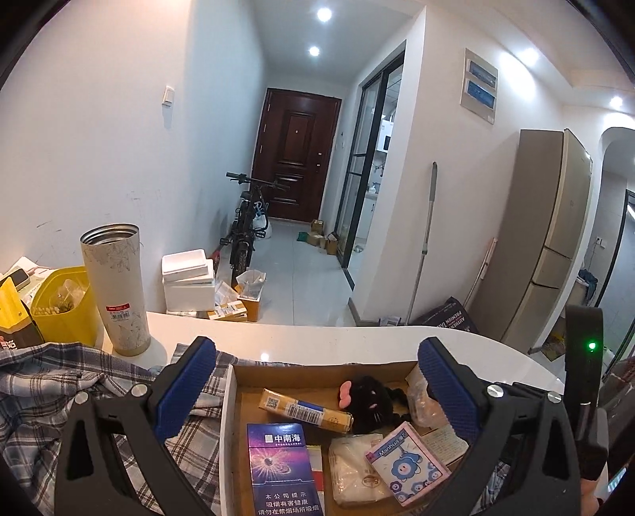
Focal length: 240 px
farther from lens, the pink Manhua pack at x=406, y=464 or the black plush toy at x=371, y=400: the black plush toy
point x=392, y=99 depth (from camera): 192.4 centimetres
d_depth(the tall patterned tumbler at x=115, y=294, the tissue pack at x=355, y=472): 4.3 centimetres
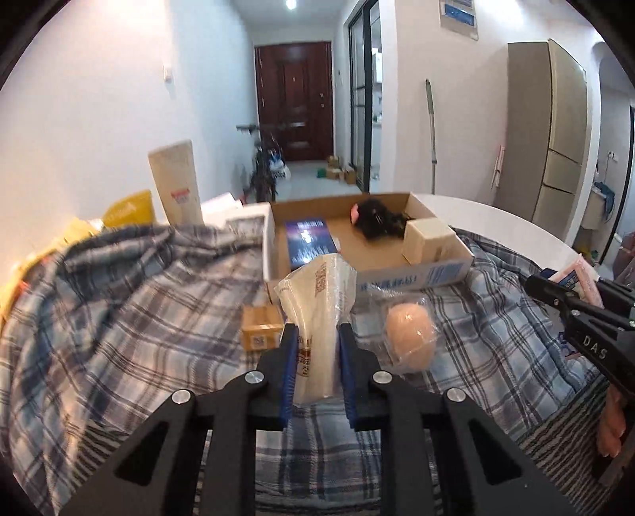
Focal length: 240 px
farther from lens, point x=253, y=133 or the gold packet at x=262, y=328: point x=253, y=133
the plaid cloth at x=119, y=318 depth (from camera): 20.9 centimetres
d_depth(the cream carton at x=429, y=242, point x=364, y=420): 20.1 centimetres
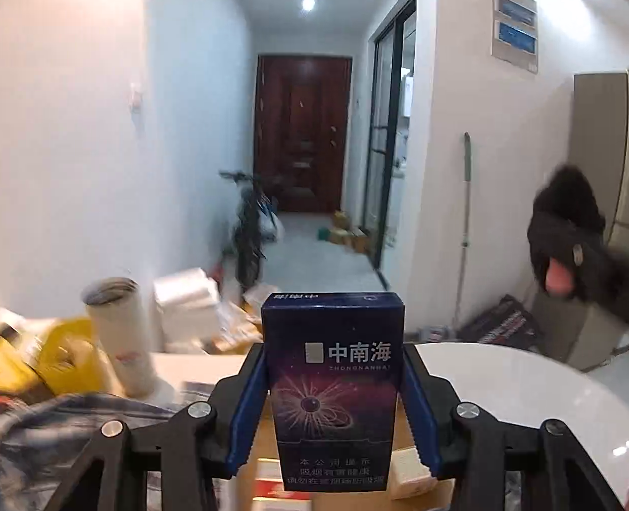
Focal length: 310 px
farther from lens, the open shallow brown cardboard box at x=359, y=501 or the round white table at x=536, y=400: the round white table
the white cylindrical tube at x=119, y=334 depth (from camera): 33.6 centimetres
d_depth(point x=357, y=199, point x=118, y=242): 236.3 centimetres
